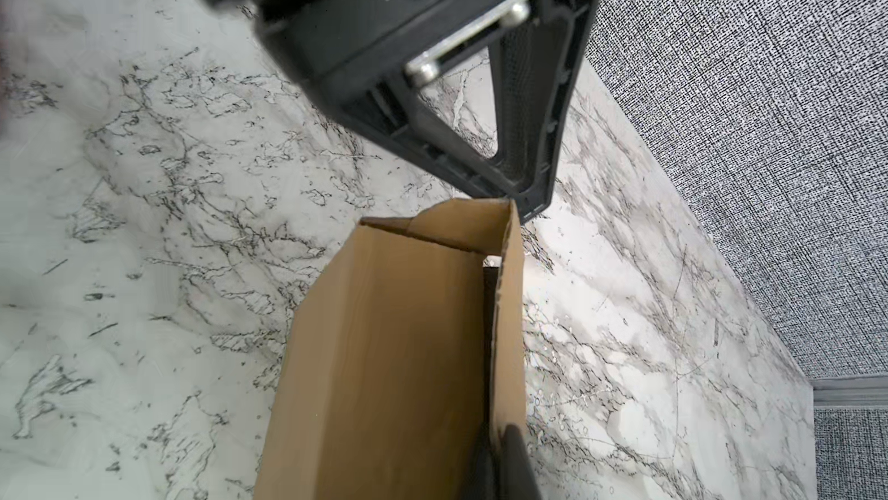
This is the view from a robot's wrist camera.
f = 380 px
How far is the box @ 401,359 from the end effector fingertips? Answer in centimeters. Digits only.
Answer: 4
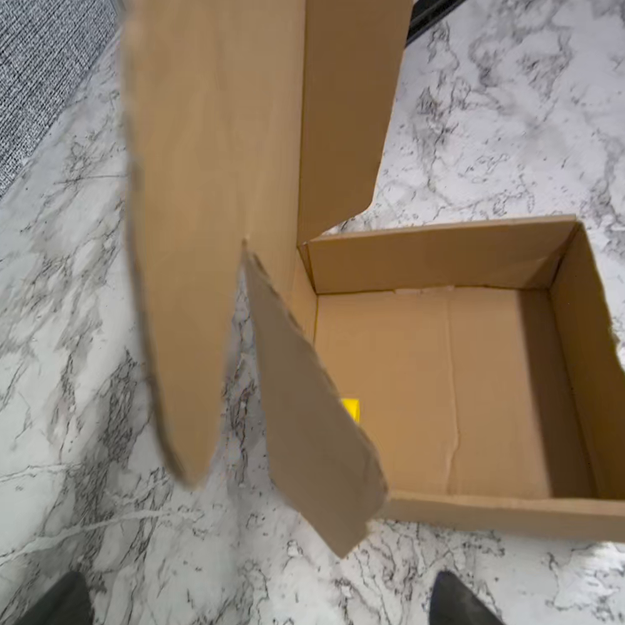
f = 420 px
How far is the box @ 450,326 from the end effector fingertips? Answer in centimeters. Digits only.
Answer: 23
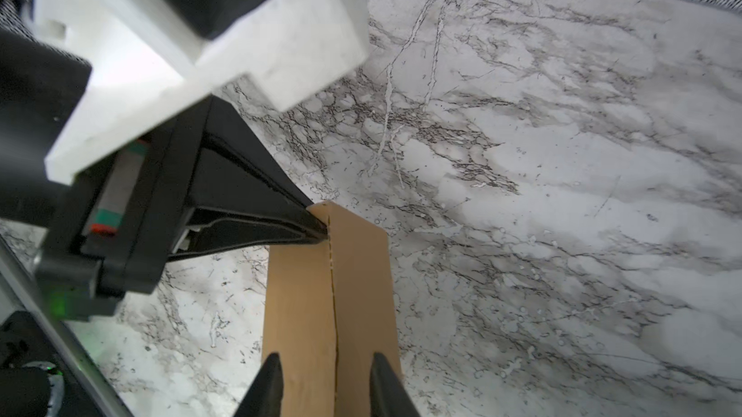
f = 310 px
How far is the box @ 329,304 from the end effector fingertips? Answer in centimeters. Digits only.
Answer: 5
